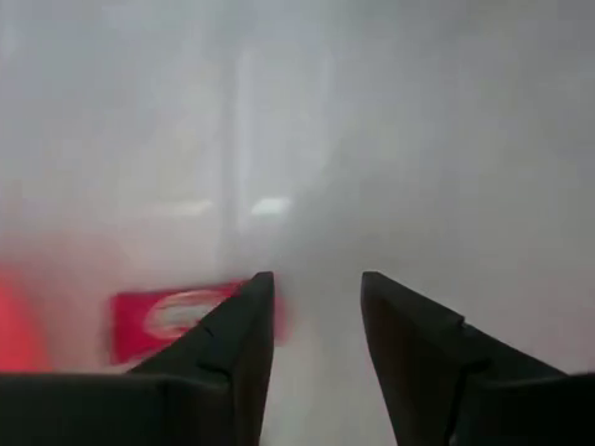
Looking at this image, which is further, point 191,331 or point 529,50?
point 529,50

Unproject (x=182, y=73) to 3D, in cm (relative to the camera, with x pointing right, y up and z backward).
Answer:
(-6.1, 7.9, -21.0)

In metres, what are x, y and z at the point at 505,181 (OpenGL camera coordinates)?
(0.103, 0.021, -0.203)

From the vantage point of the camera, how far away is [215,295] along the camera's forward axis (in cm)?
20.3

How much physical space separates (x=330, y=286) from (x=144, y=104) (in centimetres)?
13.8

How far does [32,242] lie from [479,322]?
0.242 m

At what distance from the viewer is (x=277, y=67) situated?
0.208 metres

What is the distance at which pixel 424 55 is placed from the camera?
20.4 centimetres

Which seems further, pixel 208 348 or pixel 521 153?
pixel 521 153

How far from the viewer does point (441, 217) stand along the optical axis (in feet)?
0.672

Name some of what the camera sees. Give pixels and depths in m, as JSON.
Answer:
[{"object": "flat red candy", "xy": [171, 319], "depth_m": 0.198}]

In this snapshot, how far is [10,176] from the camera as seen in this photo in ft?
0.709

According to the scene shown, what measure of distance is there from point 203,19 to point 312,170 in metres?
0.098

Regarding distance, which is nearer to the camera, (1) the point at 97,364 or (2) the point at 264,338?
(2) the point at 264,338

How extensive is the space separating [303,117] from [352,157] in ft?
0.109

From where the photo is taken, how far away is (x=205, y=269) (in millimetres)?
212

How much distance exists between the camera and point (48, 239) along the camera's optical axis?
216 mm

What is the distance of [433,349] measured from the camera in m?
0.068
